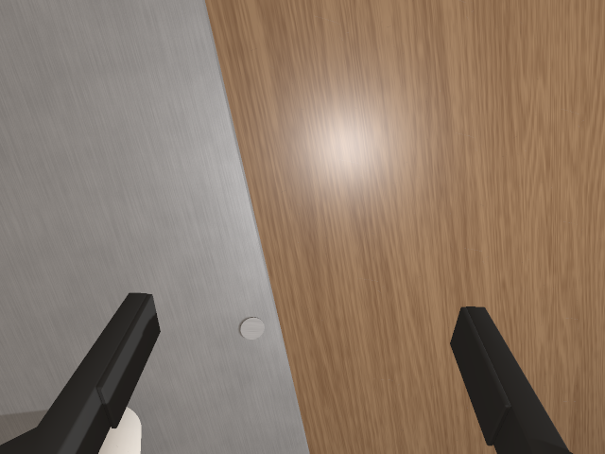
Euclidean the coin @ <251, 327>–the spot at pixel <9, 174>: 22.2 centimetres
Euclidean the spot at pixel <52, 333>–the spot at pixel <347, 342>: 90.8 centimetres
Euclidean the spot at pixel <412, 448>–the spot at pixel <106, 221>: 130.5 centimetres
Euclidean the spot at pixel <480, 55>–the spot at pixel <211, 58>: 93.9 centimetres
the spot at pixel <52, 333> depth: 32.7 centimetres
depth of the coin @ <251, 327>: 36.3 centimetres
